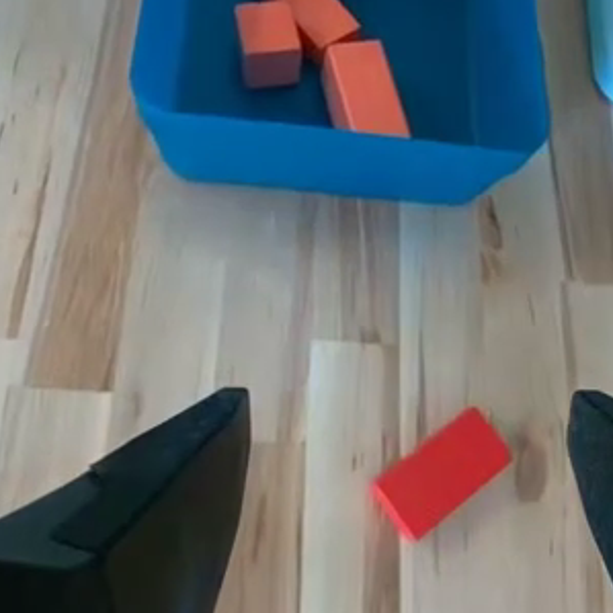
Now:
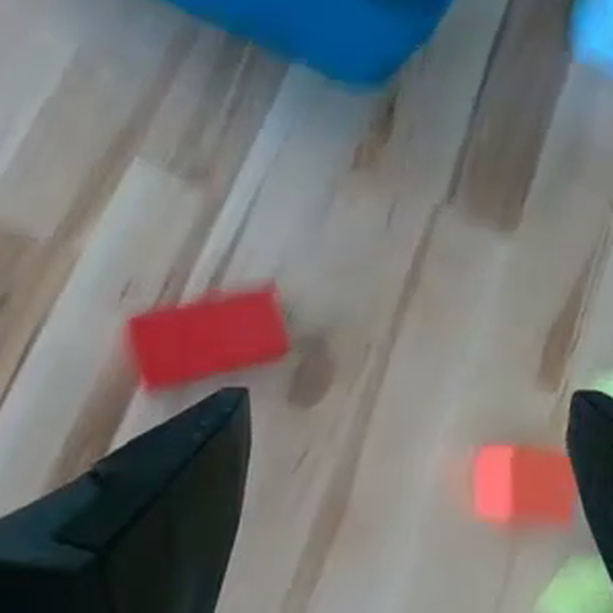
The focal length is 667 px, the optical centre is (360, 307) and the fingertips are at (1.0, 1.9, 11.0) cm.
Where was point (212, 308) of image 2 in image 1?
[439, 447]
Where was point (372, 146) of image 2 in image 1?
[491, 254]
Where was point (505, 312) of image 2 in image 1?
out of view
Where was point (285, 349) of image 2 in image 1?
[509, 456]
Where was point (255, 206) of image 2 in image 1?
[423, 345]
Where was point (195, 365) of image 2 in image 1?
[443, 501]
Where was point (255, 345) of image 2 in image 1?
[485, 463]
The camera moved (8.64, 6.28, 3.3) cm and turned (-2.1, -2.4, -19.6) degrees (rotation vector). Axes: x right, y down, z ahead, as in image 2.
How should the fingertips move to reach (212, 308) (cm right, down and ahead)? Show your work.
Match in image 1: (439, 447)
Lens distortion: small
Corrected for the turn = (439, 447) rotated by (2.1, 2.4, 19.6) degrees = (419, 446)
Shift in x = 419 - 212 = 207 px
Pixels from centre = 419 - 360 = 59 px
Depth = (focal length * move right - pixels from centre * move ahead) / shift = (667 * 8.64 - 59 * 3.3) / 207 = (5762.88 - 194.7) / 207 = 5568.18 / 207 = 26.9 cm
Right of the camera = (x - centre x) * depth / focal length = (212 - 360) * 26.9 / 667 = -6.0 cm
Down from the camera = (y - centre y) * depth / focal length = (308 - 307) * 26.9 / 667 = 0.0 cm
Offset = (right, down, depth) - fingertips = (-6.0, 0.0, 26.9) - (1.0, 1.9, 11.0) = (-7.0, -1.9, 15.9) cm
Is that point where the fingertips would close? no
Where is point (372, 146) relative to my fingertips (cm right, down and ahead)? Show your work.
Match in image 1: (491, 254)
Lens distortion: small
Corrected for the turn = (491, 254) rotated by (2.1, 2.4, 19.6) degrees = (535, 282)
Shift in x = 535 - 372 = 163 px
Pixels from centre = 535 - 360 = 175 px
Depth = (focal length * move right - pixels from centre * move ahead) / shift = (667 * 8.64 - 175 * 3.3) / 163 = (5762.88 - 577.5) / 163 = 5185.38 / 163 = 31.8 cm
Right of the camera = (x - centre x) * depth / focal length = (372 - 360) * 31.8 / 667 = 0.6 cm
Down from the camera = (y - centre y) * depth / focal length = (146 - 307) * 31.8 / 667 = -7.7 cm
Offset = (right, down, depth) - fingertips = (0.6, -7.7, 31.8) - (1.0, 1.9, 11.0) = (-0.4, -9.6, 20.8) cm
Is that point where the fingertips would close? no
